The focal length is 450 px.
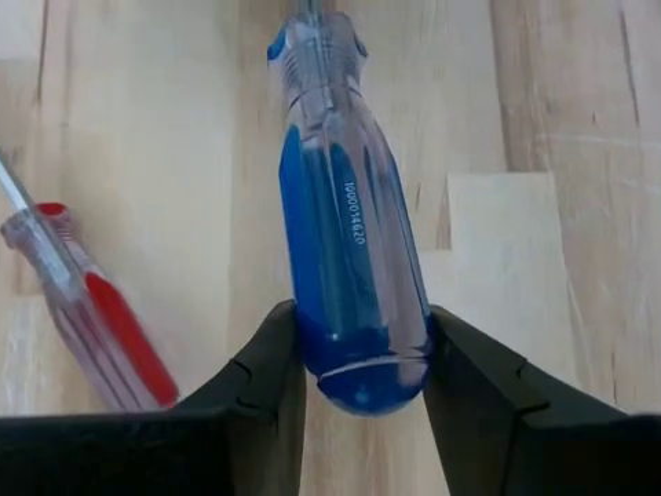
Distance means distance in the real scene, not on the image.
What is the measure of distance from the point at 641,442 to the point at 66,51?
0.241m

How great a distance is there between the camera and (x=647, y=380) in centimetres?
16.5

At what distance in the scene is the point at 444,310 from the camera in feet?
0.326

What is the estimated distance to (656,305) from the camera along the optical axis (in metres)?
0.171

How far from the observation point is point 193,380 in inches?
6.71

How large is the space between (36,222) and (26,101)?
0.067 m

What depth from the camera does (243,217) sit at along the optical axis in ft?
0.598

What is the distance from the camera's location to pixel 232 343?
0.173 metres

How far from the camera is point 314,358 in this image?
0.089 metres

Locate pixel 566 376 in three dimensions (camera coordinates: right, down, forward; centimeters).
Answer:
(8.9, 4.9, 16.7)

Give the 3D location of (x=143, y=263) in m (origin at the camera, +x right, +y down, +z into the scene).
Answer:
(-0.076, 0.006, 0.180)

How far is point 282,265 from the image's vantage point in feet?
0.584

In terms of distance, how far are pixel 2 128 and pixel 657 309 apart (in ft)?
0.924

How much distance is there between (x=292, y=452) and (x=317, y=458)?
0.337 ft

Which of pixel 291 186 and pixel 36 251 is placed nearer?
pixel 291 186

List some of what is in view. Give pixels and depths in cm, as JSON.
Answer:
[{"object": "blue handle", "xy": [355, 350], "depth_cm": 8.6}]

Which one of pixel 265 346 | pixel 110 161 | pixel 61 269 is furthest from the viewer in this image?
pixel 110 161

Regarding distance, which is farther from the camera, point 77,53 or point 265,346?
point 77,53
